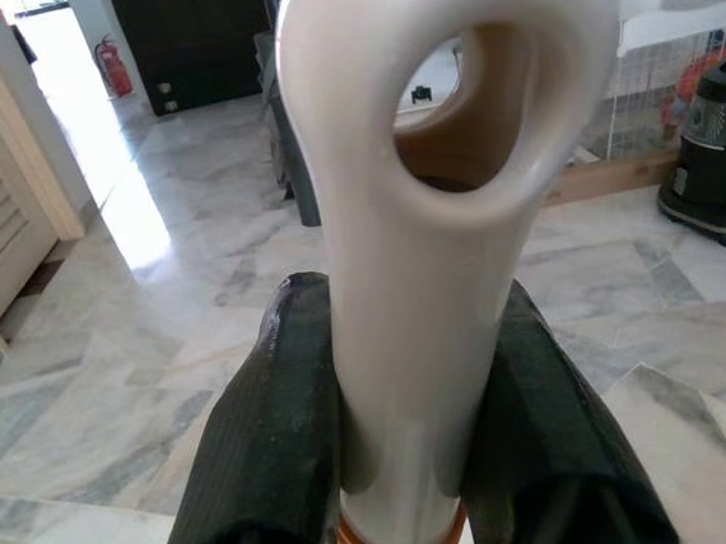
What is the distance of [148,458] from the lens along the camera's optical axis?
3.420 ft

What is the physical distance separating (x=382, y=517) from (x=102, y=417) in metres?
1.263

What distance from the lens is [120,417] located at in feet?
3.772

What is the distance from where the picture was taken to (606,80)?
0.237 ft

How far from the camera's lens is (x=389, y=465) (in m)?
0.070

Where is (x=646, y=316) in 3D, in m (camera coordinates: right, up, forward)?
(0.623, -0.098, 1.149)

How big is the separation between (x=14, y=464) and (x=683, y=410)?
132.6 centimetres

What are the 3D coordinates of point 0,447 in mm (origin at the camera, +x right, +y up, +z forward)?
(-794, -385, 1130)

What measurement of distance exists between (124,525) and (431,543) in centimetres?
103.4

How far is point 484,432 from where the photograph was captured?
7.1 cm

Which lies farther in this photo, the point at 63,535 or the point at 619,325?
the point at 619,325

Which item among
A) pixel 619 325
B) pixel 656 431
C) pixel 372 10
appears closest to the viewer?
pixel 372 10

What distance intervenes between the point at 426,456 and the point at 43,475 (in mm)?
1239

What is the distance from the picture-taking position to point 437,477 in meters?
0.074

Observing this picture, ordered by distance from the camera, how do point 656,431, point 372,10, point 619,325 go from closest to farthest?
point 372,10, point 656,431, point 619,325

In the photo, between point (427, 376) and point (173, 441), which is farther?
point (173, 441)

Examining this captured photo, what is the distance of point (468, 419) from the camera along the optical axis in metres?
0.069

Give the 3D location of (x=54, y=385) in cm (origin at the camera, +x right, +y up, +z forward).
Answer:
(-76.3, -28.0, 127.3)

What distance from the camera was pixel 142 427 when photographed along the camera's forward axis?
3.654 ft

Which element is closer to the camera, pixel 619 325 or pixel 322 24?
pixel 322 24

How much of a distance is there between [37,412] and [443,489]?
1.398m

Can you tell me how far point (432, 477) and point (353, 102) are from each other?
0.170 feet

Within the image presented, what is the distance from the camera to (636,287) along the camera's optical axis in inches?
48.54
